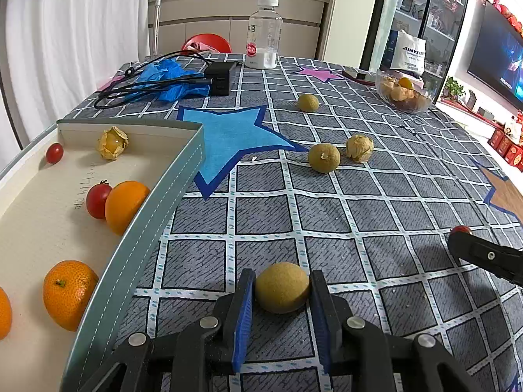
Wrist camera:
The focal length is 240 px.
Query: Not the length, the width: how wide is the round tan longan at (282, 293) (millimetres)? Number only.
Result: 25
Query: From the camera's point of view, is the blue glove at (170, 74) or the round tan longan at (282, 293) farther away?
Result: blue glove
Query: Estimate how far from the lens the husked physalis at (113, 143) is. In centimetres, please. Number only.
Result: 17
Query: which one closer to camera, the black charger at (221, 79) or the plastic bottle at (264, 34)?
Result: black charger
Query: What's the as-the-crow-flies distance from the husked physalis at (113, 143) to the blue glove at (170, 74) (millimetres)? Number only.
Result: 192
